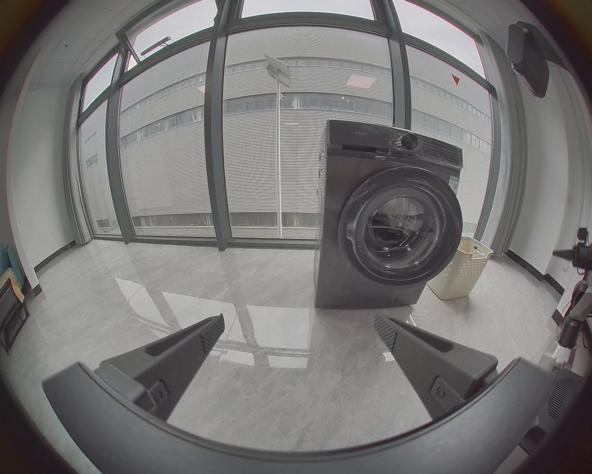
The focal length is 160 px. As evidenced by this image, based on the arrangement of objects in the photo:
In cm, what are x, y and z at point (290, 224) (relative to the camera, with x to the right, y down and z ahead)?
(-4.1, -10.4, 139.2)

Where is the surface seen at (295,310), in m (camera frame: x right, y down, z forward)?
(0.003, 0.380, 0.774)

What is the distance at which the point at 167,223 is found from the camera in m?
1.449

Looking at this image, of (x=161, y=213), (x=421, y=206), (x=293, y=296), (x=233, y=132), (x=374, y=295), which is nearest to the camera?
(x=421, y=206)

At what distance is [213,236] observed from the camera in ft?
4.831

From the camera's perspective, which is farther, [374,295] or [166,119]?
[166,119]

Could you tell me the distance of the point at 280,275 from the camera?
1046 millimetres

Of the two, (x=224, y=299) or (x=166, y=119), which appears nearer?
(x=224, y=299)

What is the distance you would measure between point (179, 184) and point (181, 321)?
4.026 ft

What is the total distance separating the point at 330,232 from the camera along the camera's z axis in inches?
23.49

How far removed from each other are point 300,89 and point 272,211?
1.010m

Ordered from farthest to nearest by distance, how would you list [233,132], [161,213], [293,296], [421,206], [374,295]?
[161,213], [233,132], [293,296], [374,295], [421,206]

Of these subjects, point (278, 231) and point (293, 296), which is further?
point (278, 231)

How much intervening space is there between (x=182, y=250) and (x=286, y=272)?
3.484 feet

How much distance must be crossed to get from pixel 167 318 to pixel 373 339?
1031 millimetres

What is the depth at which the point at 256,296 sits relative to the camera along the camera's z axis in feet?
2.834

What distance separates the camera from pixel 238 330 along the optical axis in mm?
649

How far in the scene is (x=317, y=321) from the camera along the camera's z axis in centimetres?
71.0

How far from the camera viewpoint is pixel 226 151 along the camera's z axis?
1162 millimetres

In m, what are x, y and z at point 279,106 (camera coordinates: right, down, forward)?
(-0.117, -0.984, 1.008)

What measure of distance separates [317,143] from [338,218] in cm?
84.4

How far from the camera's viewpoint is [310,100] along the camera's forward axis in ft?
3.205

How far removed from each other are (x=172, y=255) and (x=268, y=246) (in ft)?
2.986
